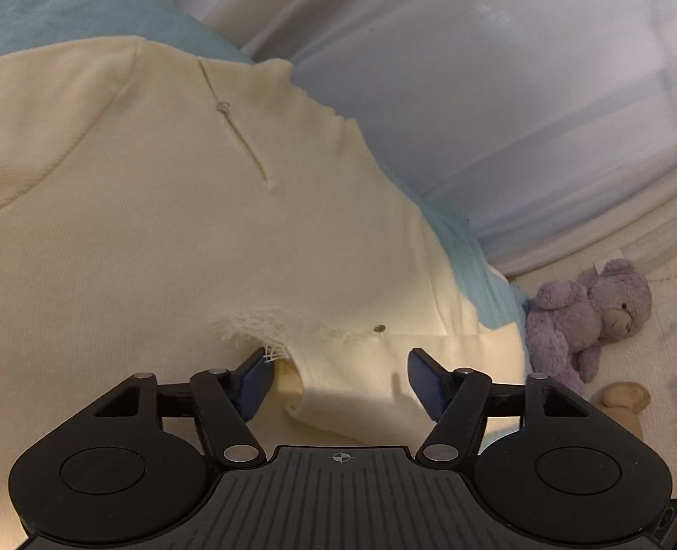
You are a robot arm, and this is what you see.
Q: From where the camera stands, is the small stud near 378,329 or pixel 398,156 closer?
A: The small stud near 378,329.
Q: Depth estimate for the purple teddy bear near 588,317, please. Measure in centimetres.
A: 55.2 centimetres.
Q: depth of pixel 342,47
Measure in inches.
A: 13.9 inches.
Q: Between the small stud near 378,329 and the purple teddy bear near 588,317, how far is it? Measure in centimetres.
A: 57.6 centimetres.
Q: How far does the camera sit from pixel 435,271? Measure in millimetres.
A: 350 millimetres.
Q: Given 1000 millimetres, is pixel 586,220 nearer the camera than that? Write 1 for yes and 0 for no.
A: 1
